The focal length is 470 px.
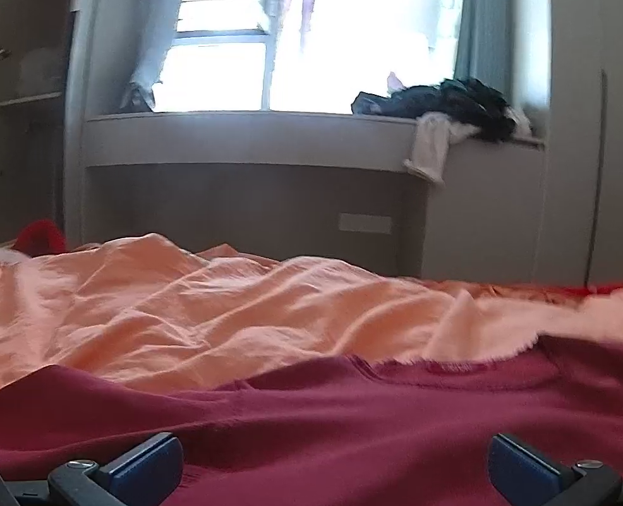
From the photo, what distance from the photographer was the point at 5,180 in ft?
6.21

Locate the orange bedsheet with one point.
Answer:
(109, 304)

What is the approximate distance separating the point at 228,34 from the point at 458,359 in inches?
91.82

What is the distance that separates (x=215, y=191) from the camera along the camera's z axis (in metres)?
2.29

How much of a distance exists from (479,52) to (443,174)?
870 millimetres

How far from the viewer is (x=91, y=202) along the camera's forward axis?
184.2cm

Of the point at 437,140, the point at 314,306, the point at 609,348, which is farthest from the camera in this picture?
the point at 437,140

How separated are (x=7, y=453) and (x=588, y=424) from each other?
1.120ft

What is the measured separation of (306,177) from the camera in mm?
2280

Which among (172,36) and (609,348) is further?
(172,36)

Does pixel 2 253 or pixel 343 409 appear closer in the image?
pixel 343 409

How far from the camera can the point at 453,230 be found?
176.6 cm

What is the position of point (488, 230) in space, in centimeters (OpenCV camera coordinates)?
(68.6, -10.0, 176.8)

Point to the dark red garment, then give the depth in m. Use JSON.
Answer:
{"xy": [393, 431], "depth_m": 0.240}

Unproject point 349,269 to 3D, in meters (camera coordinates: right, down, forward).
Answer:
(0.058, 0.025, 0.732)

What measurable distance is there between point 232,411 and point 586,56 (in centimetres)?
205.6

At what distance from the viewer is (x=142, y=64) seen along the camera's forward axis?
1.96 m

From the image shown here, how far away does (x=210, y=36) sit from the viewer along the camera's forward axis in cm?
227.4

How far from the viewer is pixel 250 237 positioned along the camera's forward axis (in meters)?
2.33
